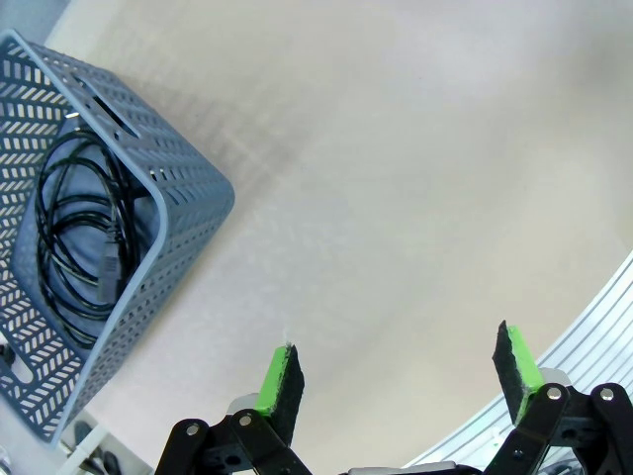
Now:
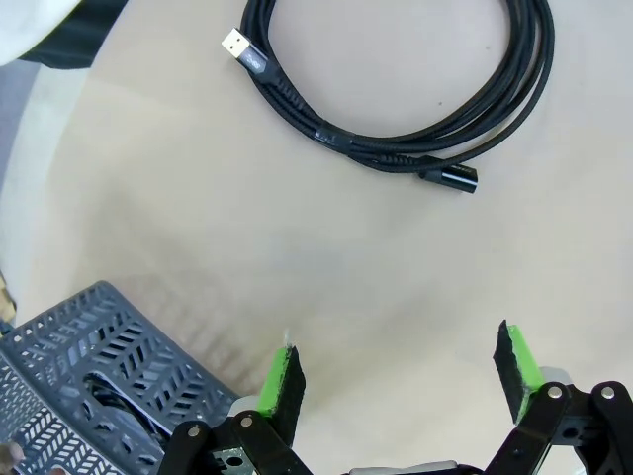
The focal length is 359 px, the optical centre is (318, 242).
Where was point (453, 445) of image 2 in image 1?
[451, 215]
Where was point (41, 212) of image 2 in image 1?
[63, 36]
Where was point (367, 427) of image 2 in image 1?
[351, 186]
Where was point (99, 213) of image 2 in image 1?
[121, 14]
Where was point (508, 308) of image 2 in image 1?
[463, 38]
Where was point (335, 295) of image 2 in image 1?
[313, 30]
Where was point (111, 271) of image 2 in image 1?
[116, 60]
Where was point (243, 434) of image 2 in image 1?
on the gripper
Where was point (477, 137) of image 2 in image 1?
out of view
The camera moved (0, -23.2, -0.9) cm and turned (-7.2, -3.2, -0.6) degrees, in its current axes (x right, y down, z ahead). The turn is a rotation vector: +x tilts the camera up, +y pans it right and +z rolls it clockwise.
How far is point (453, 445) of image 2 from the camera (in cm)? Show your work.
Match in image 1: (451, 215)
Lens distortion: too large to triangulate
Depth ≈ 26.6 cm
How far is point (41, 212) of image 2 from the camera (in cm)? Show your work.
Match in image 1: (63, 36)
Lens distortion: too large to triangulate
Depth ≈ 26.5 cm
